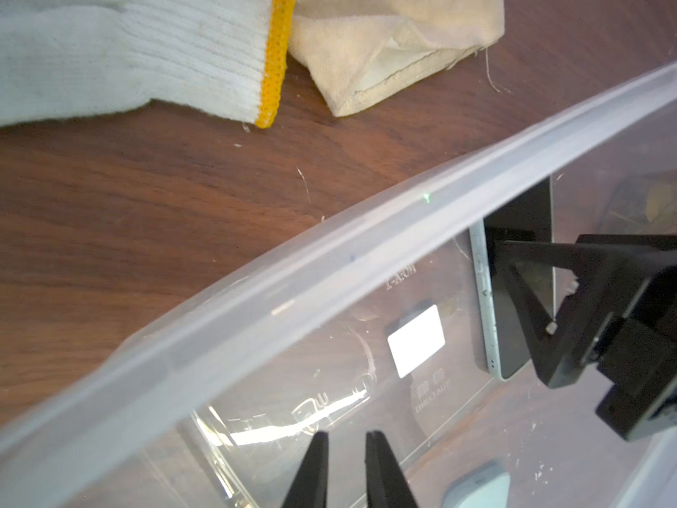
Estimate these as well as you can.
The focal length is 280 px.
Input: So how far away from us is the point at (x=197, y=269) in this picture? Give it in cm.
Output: Its depth is about 12.1 cm.
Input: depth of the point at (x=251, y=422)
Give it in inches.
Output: It's about 5.4 in away.
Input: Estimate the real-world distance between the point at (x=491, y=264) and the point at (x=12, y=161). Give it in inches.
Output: I get 9.2 in.
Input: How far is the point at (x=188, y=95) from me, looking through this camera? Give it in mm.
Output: 105 mm.
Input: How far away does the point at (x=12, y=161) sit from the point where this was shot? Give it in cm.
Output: 9.3 cm from the camera.
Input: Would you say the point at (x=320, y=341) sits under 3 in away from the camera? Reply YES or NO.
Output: NO
